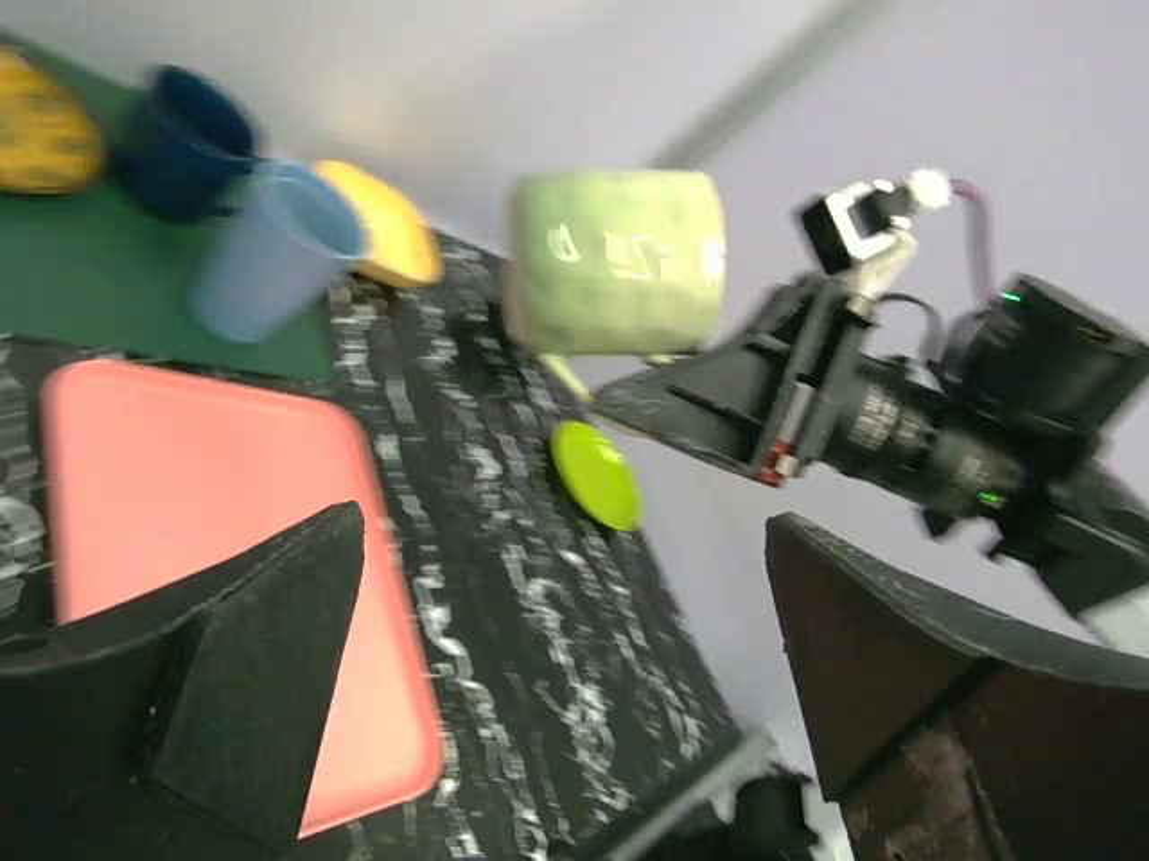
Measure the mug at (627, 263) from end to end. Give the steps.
True span: about 9.1 cm
Edges: (510, 263), (724, 263)
Apparent span = 724 - 510 = 214 px
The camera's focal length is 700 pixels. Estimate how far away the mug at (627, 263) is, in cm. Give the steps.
Distance from the camera = focal length * true span / apparent span = 700 * 9.1 / 214 = 29.8 cm
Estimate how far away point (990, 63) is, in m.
0.783
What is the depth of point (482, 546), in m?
0.645
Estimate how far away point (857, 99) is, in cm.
85.9
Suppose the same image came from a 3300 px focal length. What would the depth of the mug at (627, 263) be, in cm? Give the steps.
Distance from the camera = focal length * true span / apparent span = 3300 * 9.1 / 214 = 140.3 cm
